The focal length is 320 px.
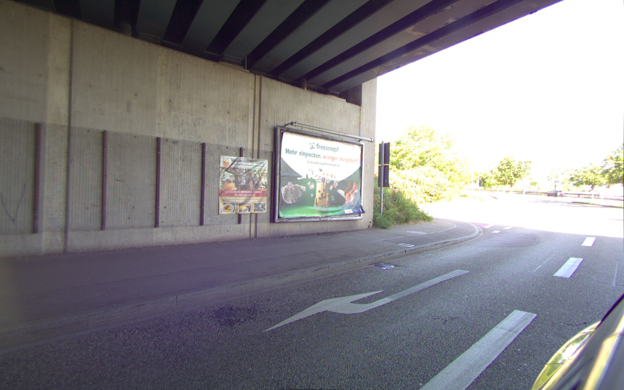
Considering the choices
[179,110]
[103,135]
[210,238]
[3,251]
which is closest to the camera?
[3,251]

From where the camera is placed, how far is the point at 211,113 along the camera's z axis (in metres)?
8.24

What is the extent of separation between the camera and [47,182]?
615cm

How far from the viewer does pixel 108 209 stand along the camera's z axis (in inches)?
267

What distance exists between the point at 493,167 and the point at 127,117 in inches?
2710

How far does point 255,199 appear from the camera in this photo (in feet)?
29.8

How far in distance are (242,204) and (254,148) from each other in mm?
1572

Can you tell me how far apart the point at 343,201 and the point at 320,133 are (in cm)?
239

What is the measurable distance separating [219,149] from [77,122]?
3.03 metres

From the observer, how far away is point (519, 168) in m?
49.7

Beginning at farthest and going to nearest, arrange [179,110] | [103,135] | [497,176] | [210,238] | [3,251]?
[497,176] → [210,238] → [179,110] → [103,135] → [3,251]

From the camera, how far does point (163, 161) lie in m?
7.49

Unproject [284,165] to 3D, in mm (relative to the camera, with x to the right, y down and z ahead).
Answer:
(-689, -739, 9563)

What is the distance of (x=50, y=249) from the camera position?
6204 mm

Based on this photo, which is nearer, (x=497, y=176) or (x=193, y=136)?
(x=193, y=136)

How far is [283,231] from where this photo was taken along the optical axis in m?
9.71

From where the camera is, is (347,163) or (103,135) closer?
(103,135)

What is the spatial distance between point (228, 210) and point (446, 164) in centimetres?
5331

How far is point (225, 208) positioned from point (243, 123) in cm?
227

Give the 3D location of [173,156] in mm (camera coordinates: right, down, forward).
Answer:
(-3187, -792, 7624)

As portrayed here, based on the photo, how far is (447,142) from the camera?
58.9m

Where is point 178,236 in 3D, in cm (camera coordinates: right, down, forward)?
(-310, 104, 773)
